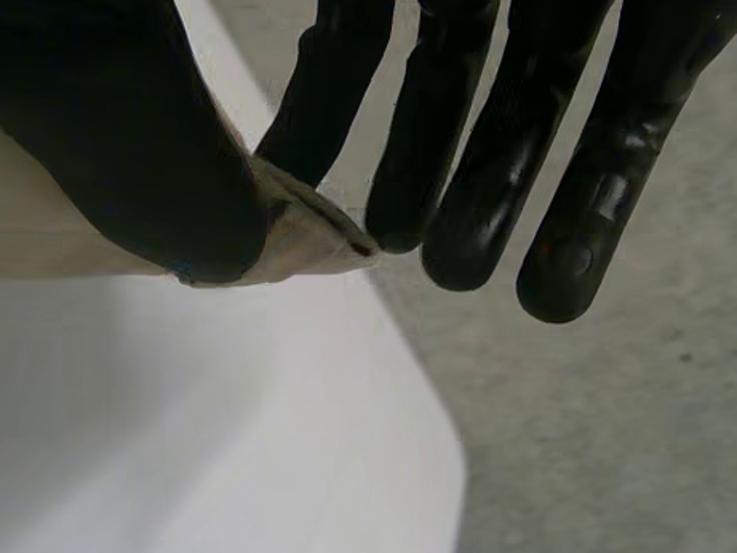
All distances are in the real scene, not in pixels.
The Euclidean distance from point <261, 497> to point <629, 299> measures 363 millimeters.
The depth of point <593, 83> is 490 millimeters.
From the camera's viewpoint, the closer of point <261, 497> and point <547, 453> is point <261, 497>.
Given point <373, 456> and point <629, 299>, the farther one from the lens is point <629, 299>.
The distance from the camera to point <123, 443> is 241 millimeters.
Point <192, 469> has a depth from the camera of 269 millimeters.
